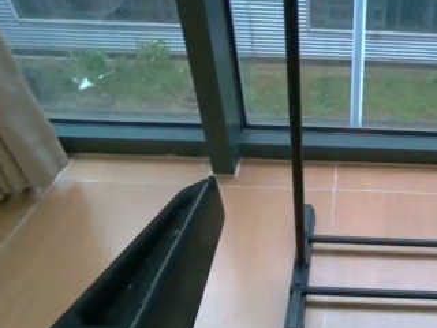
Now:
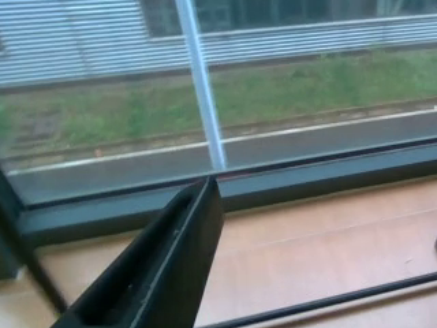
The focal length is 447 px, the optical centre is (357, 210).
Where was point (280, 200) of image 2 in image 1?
[436, 160]
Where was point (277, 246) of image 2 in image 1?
[431, 198]
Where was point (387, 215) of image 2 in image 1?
out of view
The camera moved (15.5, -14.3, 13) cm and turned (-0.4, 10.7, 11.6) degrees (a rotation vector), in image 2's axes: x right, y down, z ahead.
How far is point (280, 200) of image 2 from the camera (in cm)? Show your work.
Same point in image 1: (436, 160)
Lens distortion: small
With the camera's turn undone = (436, 160) rotated by (0.4, -10.7, -11.6) degrees = (341, 151)
Shift in x = 341 - 280 = 61 px
Pixels from centre = 341 - 357 = -16 px
Depth = (focal length * move right - pixels from centre * move ahead) / shift = (447 * 15.5 - (-16) * 13) / 61 = (6928.5 - (-208)) / 61 = 7136.5 / 61 = 117.0 cm
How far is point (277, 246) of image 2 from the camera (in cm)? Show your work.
Same point in image 1: (431, 198)
Lens distortion: small
With the camera's turn undone = (431, 198) rotated by (0.4, -10.7, -11.6) degrees = (343, 189)
Shift in x = 343 - 277 = 66 px
Pixels from centre = 343 - 357 = -14 px
Depth = (focal length * move right - pixels from centre * move ahead) / shift = (447 * 15.5 - (-14) * 13) / 66 = (6928.5 - (-182)) / 66 = 7110.5 / 66 = 107.7 cm
